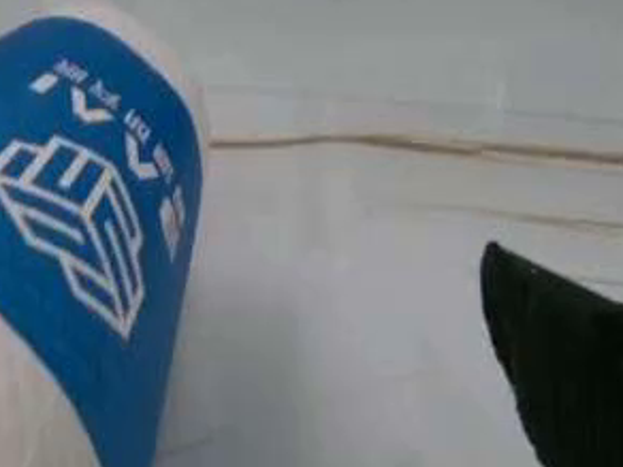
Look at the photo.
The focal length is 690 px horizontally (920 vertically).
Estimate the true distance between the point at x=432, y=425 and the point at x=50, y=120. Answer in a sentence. The straight-line distance between the point at x=432, y=425 and the point at x=50, y=120 is 0.100 m.
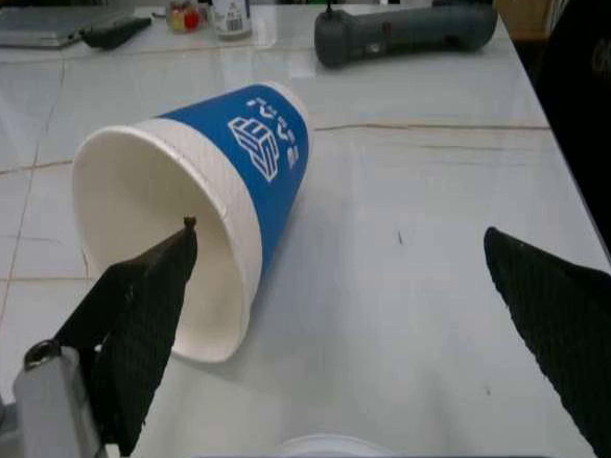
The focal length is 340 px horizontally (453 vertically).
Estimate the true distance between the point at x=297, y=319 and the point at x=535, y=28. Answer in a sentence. The straight-line distance between the point at x=297, y=319 and the point at x=535, y=28 is 2.026 m.
